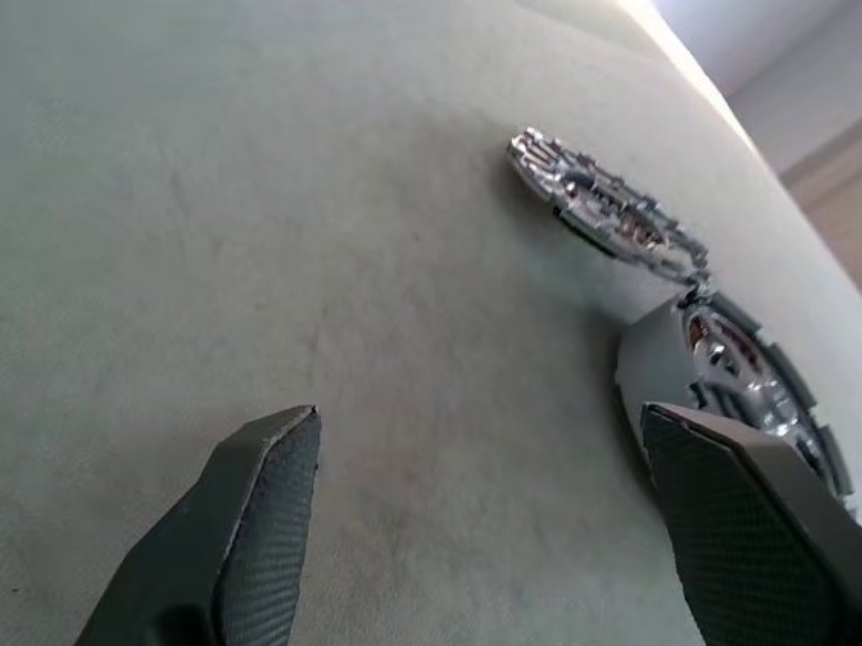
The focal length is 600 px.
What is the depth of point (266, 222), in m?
0.13
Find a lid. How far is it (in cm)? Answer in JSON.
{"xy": [593, 202], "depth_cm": 20.8}
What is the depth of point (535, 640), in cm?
11.8
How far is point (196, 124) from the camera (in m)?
0.13
